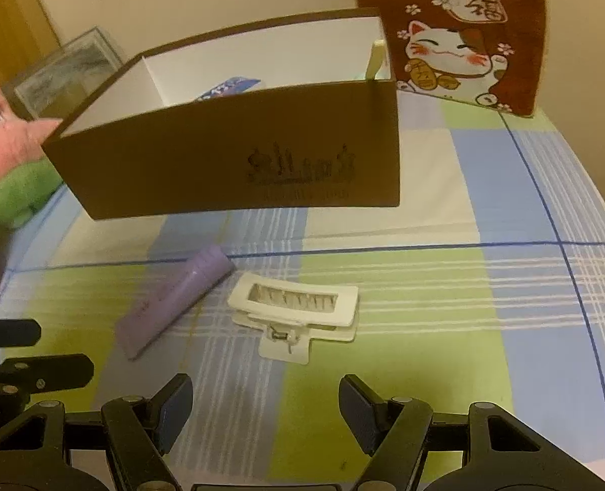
<question>What's the depth of the point at (335,184) in this frame? A rough figure will do.</question>
<answer>31 cm</answer>
<question>Distance between the point at (335,184) and the point at (57,142) please
A rough figure will do.</question>
<answer>27 cm</answer>
<question>depth of the point at (493,300)
A rough figure will do.</question>
<answer>24 cm</answer>
<question>Which one is farther, camera-wise: the point at (401,411) or the point at (433,237)?</question>
<answer>the point at (433,237)</answer>
